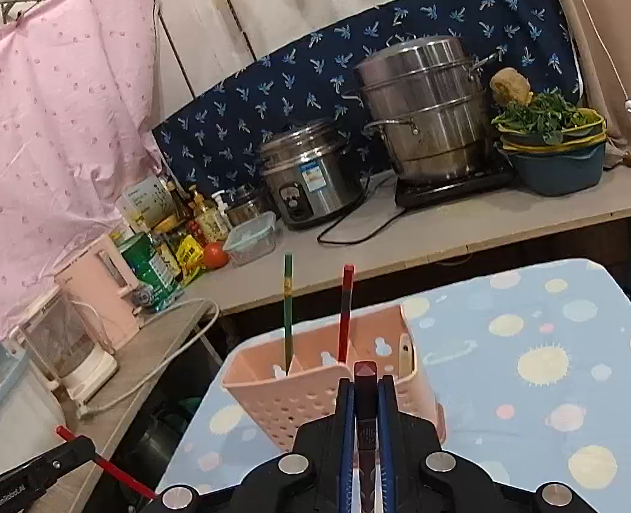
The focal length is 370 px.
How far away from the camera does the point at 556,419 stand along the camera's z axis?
0.929 ft

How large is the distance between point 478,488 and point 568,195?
0.74 meters

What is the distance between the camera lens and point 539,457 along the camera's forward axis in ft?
0.85

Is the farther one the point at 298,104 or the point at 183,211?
the point at 183,211

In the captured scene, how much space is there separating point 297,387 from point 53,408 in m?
0.53

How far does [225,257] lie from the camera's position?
1.07m

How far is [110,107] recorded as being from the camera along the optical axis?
106.7 centimetres

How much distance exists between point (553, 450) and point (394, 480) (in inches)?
11.94

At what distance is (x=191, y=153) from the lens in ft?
4.35

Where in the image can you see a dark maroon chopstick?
[366, 376]

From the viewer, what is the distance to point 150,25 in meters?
1.15

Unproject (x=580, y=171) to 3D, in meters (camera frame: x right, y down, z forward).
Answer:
(0.497, -0.180, 0.577)

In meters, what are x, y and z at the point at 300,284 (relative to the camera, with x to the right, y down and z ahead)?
(-0.029, 0.055, 0.741)

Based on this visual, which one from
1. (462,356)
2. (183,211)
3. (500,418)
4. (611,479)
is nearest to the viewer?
(611,479)

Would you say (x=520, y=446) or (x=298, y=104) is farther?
(x=298, y=104)

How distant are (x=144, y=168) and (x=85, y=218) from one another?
0.37 meters

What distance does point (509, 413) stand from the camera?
12.63 inches

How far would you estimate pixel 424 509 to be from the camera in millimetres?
59
